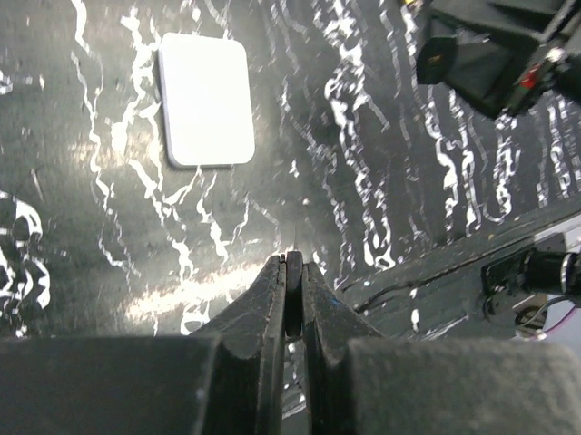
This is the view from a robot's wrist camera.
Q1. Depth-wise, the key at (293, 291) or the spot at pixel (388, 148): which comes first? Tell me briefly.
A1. That would be the key at (293, 291).

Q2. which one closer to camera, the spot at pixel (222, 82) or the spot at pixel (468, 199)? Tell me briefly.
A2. The spot at pixel (222, 82) is closest.

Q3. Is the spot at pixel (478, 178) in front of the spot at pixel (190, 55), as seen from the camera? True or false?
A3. False.

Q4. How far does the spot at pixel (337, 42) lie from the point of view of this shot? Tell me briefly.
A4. The camera is 16.5 inches from the spot at pixel (337, 42).

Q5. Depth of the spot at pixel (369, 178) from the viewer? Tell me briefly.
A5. Maybe 17.1 inches.

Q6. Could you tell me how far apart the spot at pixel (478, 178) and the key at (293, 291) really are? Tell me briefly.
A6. ~19.1 inches

